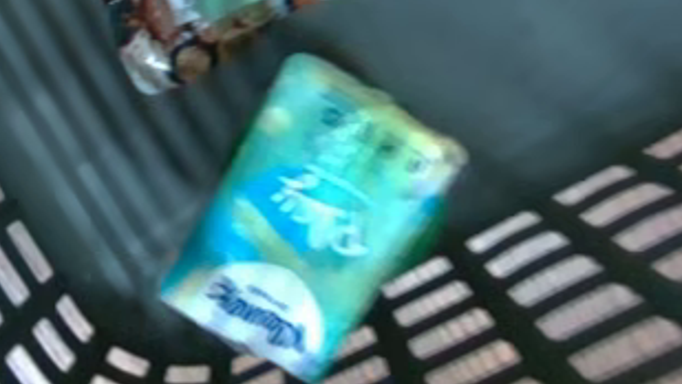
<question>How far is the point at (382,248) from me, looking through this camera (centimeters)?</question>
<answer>18.8</answer>
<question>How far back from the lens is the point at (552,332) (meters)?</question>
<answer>0.216</answer>
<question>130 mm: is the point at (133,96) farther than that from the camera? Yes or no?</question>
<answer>Yes</answer>
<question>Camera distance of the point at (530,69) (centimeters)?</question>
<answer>29.7</answer>
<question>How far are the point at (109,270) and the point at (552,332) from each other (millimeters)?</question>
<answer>178</answer>
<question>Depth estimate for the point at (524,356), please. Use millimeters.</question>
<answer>212</answer>
